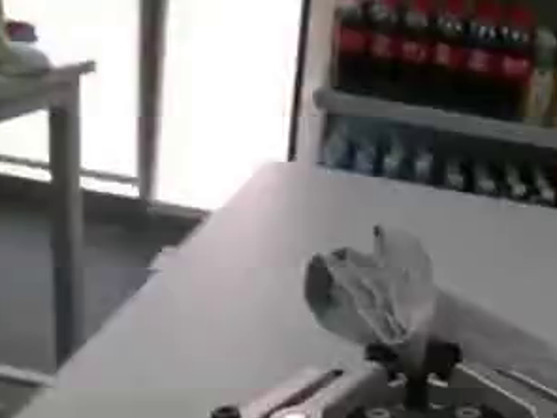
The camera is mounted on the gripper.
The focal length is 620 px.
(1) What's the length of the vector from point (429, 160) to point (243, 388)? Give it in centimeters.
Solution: ~118.9 cm
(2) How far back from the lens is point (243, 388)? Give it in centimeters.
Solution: ~32.6 cm
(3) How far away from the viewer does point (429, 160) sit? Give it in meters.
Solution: ~1.434 m
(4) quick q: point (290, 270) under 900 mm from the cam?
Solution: yes
